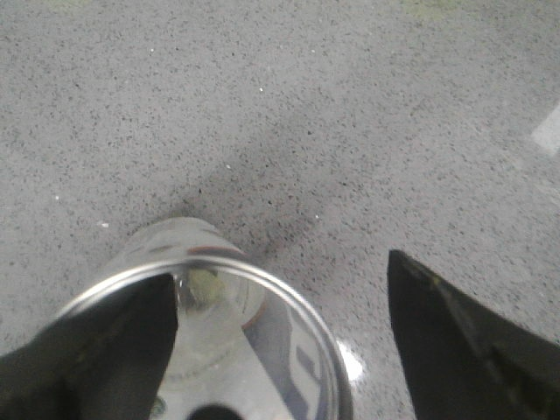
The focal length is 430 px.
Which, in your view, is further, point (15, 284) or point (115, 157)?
point (115, 157)

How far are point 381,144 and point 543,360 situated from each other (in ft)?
0.957

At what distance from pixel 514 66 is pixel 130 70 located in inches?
13.02

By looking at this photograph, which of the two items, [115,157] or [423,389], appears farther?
[115,157]

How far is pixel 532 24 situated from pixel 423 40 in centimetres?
11.0

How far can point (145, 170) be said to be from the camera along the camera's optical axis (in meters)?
0.323

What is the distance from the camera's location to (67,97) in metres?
0.335

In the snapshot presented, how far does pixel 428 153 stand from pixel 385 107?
0.052 m

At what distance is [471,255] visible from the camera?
0.327 m

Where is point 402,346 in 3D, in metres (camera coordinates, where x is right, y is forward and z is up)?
(0.031, 0.109, -0.039)

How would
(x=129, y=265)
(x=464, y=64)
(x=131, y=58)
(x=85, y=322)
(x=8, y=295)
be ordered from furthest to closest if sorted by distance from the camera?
(x=464, y=64), (x=131, y=58), (x=8, y=295), (x=129, y=265), (x=85, y=322)

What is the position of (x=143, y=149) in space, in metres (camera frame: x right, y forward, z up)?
(-0.105, 0.328, 0.032)

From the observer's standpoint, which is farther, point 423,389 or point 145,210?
point 145,210

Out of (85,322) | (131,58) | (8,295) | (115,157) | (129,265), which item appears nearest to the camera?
(85,322)

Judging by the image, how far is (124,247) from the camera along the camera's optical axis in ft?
0.985

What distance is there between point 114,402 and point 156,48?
323mm

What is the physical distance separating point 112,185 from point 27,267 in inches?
3.06

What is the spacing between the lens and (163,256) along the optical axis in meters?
0.116

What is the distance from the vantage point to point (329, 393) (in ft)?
0.541

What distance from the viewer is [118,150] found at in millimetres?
326

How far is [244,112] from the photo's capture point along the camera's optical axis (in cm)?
34.5

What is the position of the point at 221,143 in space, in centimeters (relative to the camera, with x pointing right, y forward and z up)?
(-4.6, 33.6, 3.7)

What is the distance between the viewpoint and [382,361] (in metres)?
0.298
